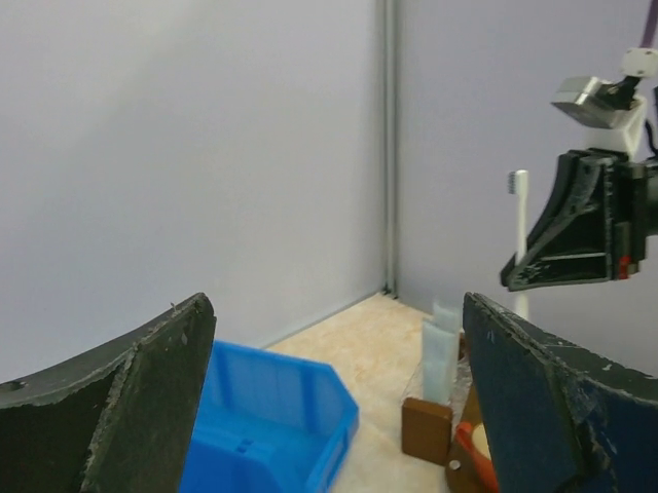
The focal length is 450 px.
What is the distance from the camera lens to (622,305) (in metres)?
0.674

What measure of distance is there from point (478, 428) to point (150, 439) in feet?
1.521

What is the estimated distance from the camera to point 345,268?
37.31 inches

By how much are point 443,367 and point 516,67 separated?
1.624 feet

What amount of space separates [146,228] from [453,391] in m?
0.482

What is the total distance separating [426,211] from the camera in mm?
918

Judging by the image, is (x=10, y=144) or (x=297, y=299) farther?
(x=297, y=299)

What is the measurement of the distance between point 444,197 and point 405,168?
4.34 inches

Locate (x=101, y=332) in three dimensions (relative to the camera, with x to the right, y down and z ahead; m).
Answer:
(-0.326, 0.123, 0.640)

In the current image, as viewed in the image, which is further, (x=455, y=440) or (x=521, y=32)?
(x=521, y=32)

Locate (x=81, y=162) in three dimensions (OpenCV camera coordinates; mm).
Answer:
(-318, -108, 574)

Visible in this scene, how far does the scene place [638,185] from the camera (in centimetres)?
31.7

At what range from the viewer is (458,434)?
0.503 m

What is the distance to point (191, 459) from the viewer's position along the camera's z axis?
47.3 cm

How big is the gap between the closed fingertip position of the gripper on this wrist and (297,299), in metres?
0.736

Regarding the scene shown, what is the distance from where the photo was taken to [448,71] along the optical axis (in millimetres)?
795

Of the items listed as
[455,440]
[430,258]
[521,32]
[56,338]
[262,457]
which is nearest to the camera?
[262,457]

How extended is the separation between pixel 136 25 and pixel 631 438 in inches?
26.45

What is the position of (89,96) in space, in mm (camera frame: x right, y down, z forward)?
(-301, -190, 562)

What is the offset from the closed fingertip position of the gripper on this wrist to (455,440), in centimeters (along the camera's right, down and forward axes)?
(14.6, 20.9, 36.8)

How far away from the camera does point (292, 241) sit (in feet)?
2.739

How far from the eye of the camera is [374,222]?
38.35 inches

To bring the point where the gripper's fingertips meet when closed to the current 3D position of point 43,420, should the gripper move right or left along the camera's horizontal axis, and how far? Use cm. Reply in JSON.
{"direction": "left", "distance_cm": 4.4}

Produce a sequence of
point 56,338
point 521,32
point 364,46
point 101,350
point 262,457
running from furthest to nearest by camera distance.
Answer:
point 364,46, point 521,32, point 56,338, point 262,457, point 101,350

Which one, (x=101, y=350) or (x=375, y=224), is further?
(x=375, y=224)

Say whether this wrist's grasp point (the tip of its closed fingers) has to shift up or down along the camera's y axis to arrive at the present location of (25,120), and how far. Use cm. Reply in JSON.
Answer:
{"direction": "up", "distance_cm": 16.7}

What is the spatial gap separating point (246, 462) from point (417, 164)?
0.655 metres
